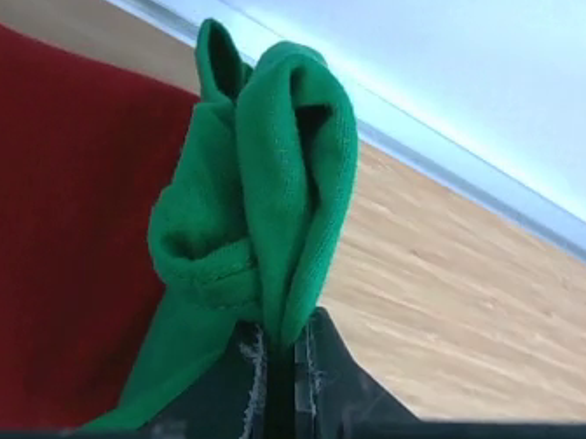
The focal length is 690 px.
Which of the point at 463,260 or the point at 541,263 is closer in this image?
the point at 463,260

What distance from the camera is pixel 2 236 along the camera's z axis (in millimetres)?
313

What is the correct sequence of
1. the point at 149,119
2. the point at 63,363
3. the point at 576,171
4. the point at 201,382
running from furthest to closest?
the point at 576,171, the point at 149,119, the point at 63,363, the point at 201,382

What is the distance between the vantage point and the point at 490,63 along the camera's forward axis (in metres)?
0.373

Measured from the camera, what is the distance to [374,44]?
0.387 meters

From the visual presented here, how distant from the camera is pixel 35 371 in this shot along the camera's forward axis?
31.2 centimetres

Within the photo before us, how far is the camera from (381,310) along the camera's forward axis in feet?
1.492

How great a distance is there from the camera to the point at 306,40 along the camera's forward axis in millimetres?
406

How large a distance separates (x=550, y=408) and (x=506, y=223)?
16.2 cm

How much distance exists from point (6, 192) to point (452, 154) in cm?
29.9

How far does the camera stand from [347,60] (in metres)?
0.414

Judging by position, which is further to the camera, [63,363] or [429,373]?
[429,373]

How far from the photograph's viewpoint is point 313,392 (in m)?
0.092

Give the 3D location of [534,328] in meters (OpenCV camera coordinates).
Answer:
(0.193, 0.087, 0.540)

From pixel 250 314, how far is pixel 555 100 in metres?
0.316

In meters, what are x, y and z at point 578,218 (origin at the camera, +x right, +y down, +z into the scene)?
(0.237, -0.001, 0.564)

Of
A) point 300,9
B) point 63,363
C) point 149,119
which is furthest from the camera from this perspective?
point 300,9

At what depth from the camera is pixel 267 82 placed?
0.414 feet

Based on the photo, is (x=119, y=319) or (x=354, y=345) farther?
(x=354, y=345)

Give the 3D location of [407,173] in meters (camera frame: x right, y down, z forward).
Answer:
(0.077, -0.031, 0.464)

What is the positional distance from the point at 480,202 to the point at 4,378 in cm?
34.5

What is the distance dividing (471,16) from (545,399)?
0.345 m

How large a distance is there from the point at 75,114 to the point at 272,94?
0.762 ft
